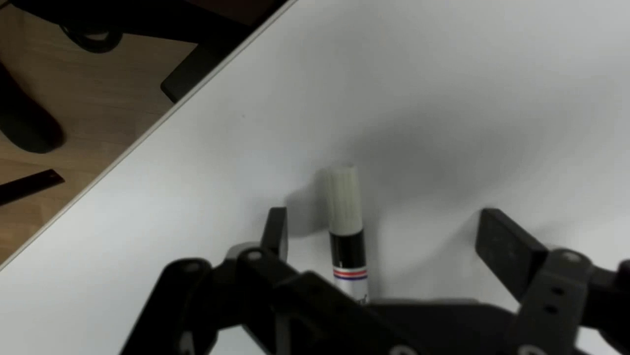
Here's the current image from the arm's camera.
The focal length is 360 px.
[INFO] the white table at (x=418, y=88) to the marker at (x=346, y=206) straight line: 57mm
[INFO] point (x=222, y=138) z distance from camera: 158mm
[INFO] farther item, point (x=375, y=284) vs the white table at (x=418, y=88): Point (x=375, y=284)
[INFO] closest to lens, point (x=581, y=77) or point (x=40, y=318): Point (x=581, y=77)
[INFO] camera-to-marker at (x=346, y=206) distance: 154mm
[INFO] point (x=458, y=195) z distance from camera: 160mm
